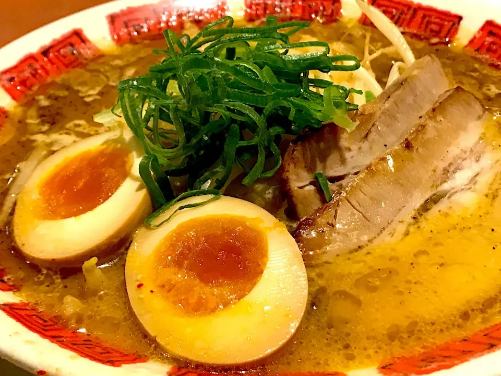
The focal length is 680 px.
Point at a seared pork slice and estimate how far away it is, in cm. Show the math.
Location: (395, 180)
Edges: (305, 258), (480, 105)
Apparent size = sqrt((480 - 305)^2 + (258 - 105)^2) = 232 px
Real size ≈ 6.9 cm
Distance from the camera = focal length * real size / apparent size = 680 * 6.9 / 232 = 20.2 cm
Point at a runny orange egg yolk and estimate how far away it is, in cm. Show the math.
Location: (211, 262)
Edges: (157, 288), (265, 235)
Apparent size = sqrt((265 - 157)^2 + (288 - 235)^2) = 120 px
Real size ≈ 3.2 cm
Distance from the camera = focal length * real size / apparent size = 680 * 3.2 / 120 = 18.1 cm
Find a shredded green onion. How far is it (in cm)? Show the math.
Location: (228, 104)
Edges: (141, 141), (352, 56)
Apparent size = sqrt((352 - 141)^2 + (141 - 56)^2) = 227 px
Real size ≈ 6.7 cm
Distance from the camera = focal length * real size / apparent size = 680 * 6.7 / 227 = 20.1 cm
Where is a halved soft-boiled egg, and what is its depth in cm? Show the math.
Location: (217, 281)
Edges: (127, 261), (305, 302)
Apparent size = sqrt((305 - 127)^2 + (302 - 261)^2) = 183 px
Real size ≈ 4.8 cm
Distance from the camera = focal length * real size / apparent size = 680 * 4.8 / 183 = 17.8 cm
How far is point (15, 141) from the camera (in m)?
0.246
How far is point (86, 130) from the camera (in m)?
0.254
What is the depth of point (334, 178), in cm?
20.4
